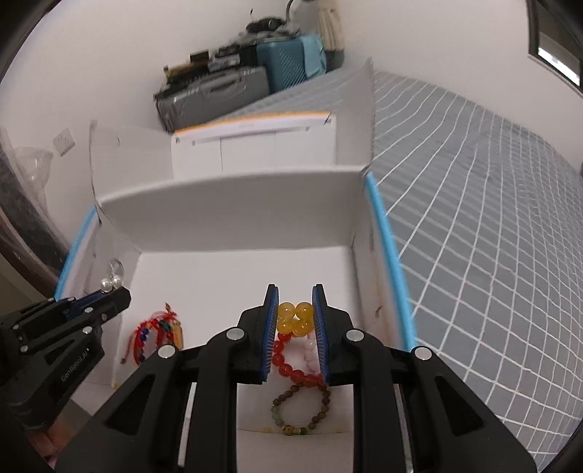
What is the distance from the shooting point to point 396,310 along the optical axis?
122 mm

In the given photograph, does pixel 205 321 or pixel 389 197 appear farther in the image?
pixel 389 197

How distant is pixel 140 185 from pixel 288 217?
0.889 feet

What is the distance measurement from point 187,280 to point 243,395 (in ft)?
0.53

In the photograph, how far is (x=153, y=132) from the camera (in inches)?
12.86

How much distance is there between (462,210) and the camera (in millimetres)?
326

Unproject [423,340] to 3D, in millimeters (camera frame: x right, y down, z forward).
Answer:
(137, 113, 200)

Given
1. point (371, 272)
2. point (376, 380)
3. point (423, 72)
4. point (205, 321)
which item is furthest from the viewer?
point (423, 72)

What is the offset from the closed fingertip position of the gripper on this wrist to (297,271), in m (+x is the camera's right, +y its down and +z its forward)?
(-0.002, 0.005, 0.137)

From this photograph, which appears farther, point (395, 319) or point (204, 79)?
point (204, 79)

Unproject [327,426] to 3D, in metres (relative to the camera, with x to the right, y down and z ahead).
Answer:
(0.028, 0.183, 0.158)

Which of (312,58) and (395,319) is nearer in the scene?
(395,319)

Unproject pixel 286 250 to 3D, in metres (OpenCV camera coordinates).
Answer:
(-0.014, 0.017, 0.285)

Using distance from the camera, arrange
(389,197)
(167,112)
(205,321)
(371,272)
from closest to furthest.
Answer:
(371,272) < (205,321) < (389,197) < (167,112)

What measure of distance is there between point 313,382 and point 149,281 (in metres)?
0.26

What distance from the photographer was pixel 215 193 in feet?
0.69

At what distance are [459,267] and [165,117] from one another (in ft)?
3.12

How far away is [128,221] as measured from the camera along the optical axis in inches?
9.29

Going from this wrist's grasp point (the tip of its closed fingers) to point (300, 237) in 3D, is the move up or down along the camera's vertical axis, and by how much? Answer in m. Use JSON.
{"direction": "up", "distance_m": 0.036}

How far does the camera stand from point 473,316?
203mm

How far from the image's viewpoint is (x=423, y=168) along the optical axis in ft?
1.36

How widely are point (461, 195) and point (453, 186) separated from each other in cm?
2.9

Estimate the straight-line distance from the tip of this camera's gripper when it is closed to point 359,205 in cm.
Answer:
12.5

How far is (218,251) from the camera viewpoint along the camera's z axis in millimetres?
291

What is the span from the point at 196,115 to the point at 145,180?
0.48 metres

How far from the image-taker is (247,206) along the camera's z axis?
0.23 m

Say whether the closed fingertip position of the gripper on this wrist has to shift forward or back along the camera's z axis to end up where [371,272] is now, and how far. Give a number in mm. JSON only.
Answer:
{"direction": "forward", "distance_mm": 56}
